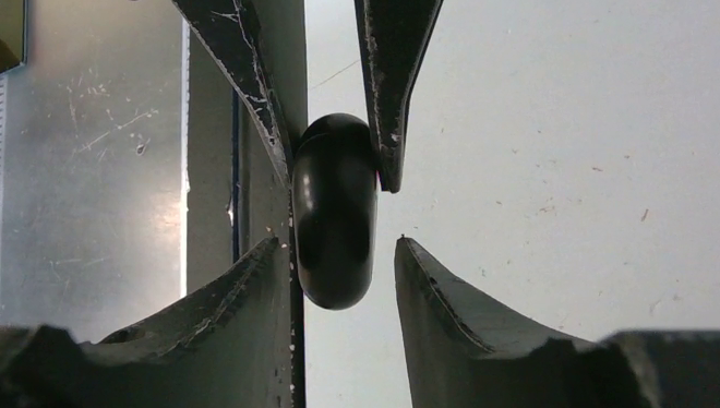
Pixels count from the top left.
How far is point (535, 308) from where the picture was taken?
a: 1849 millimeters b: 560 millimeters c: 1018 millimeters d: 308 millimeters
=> d: 308 millimeters
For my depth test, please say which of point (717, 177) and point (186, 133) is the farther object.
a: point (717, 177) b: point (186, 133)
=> b: point (186, 133)
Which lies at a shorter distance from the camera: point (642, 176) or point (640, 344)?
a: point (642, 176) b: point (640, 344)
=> b: point (640, 344)
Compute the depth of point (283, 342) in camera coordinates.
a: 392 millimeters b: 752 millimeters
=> a: 392 millimeters
